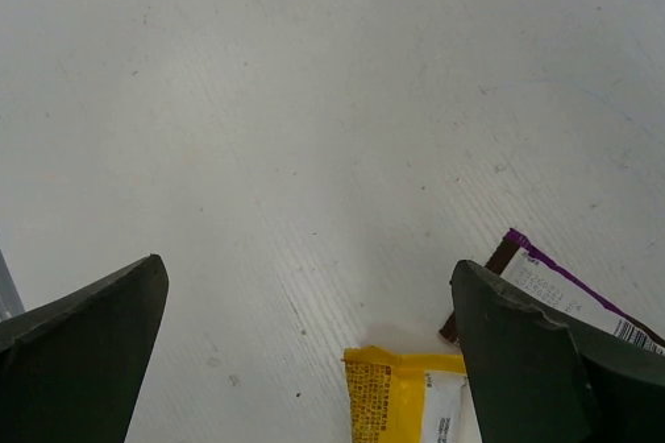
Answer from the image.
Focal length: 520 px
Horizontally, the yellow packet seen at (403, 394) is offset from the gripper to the right.
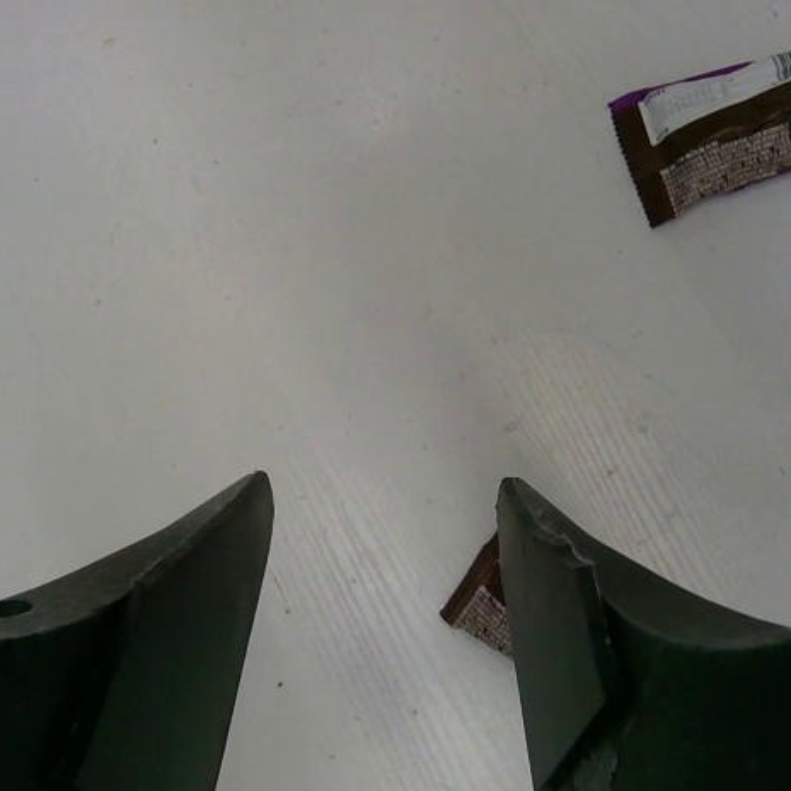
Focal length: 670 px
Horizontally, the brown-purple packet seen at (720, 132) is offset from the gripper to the right.
